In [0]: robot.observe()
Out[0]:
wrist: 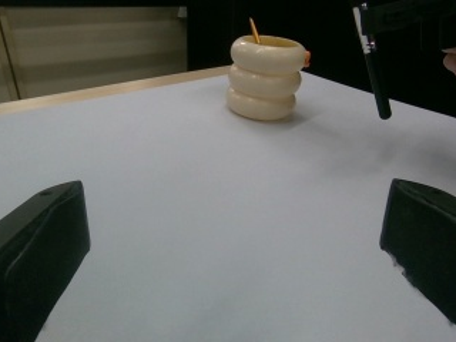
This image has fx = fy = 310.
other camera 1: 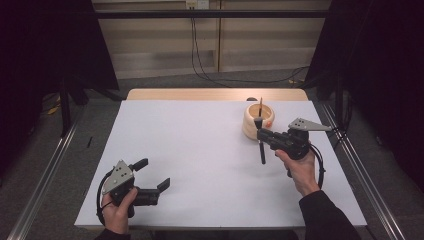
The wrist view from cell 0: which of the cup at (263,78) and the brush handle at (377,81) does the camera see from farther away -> cup
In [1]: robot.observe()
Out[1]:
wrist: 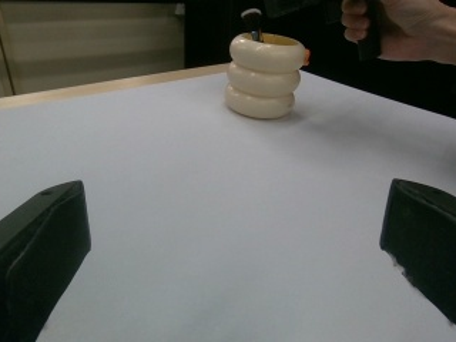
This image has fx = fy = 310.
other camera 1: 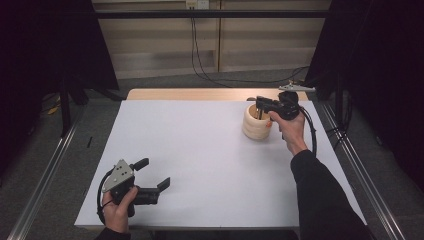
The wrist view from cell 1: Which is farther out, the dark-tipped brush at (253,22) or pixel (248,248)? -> dark-tipped brush at (253,22)
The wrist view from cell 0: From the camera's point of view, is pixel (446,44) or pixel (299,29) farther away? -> pixel (299,29)
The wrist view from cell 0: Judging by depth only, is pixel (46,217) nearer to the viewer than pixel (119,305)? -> Yes.
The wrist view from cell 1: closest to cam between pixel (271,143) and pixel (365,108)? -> pixel (271,143)
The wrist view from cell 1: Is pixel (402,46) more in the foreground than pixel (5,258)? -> No.
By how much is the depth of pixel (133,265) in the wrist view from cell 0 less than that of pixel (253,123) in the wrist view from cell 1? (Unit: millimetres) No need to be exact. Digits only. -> 217
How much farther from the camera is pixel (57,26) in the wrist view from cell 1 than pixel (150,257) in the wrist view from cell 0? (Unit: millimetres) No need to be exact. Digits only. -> 1113
